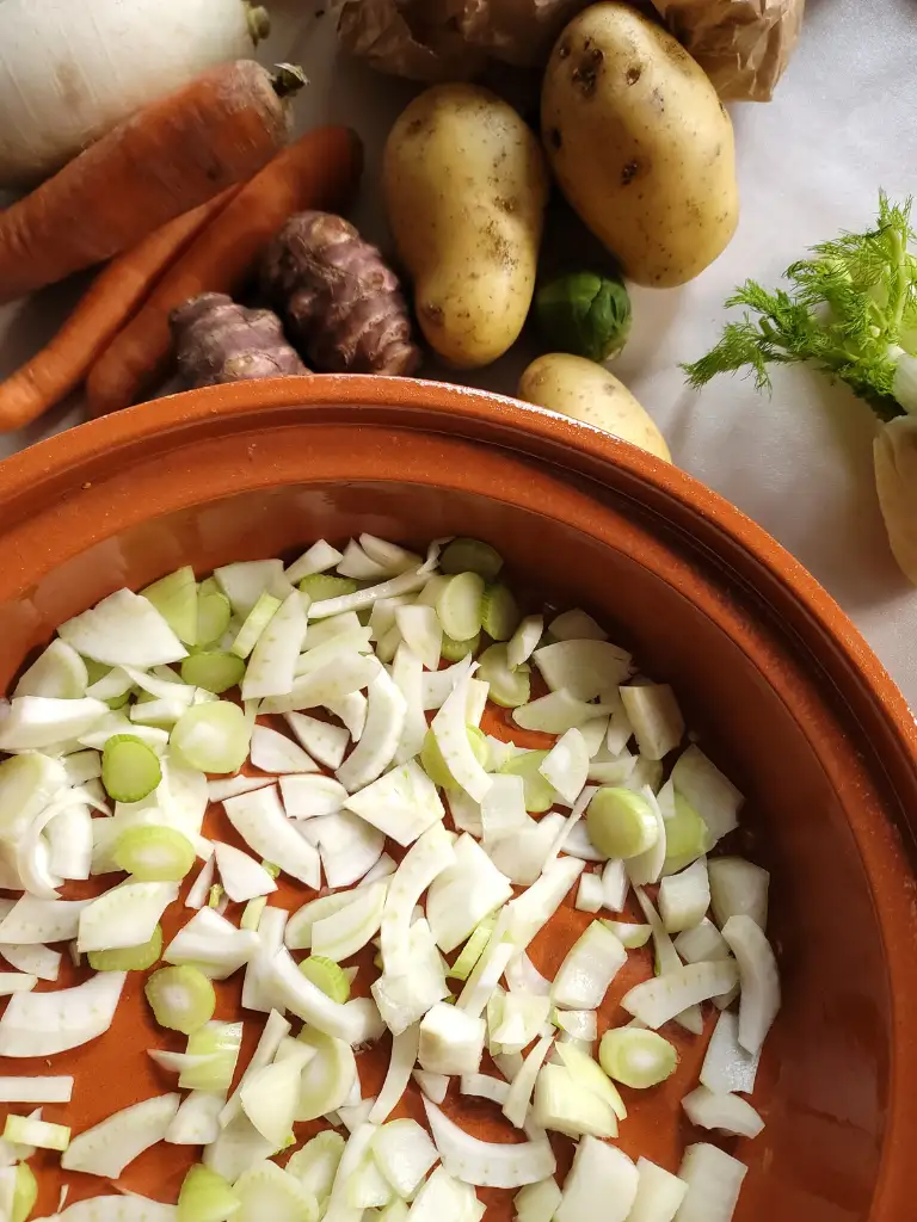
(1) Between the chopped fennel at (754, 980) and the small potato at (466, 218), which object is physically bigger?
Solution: The small potato
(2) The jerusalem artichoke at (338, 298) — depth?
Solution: 47 cm
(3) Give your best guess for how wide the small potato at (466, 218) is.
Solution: 5 cm
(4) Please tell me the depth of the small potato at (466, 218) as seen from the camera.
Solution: 47 cm
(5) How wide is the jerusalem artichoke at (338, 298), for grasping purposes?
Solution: 4 cm
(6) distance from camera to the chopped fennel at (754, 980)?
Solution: 44 cm
